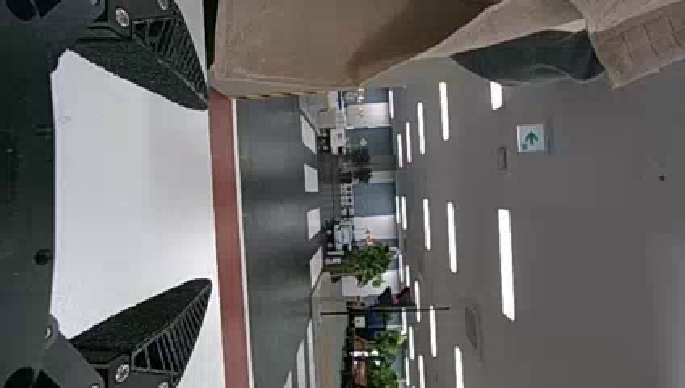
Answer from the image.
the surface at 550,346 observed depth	11 feet
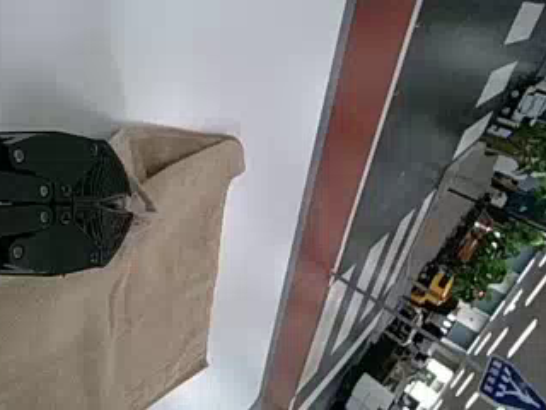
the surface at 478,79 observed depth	17 feet
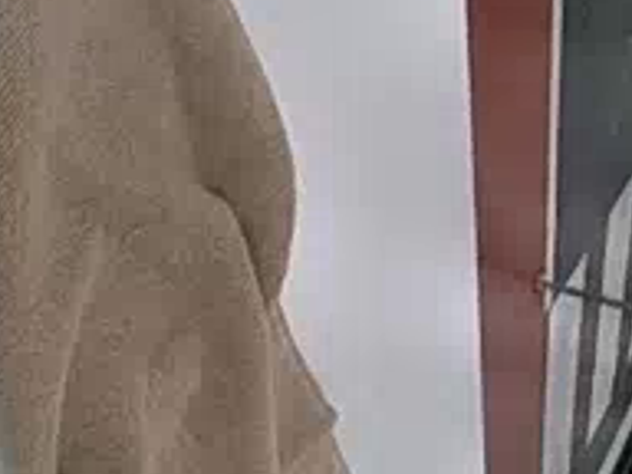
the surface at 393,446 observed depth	2 feet
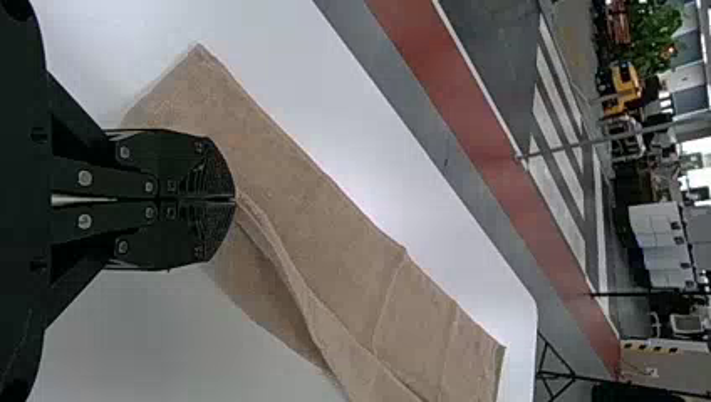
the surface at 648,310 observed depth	28 feet
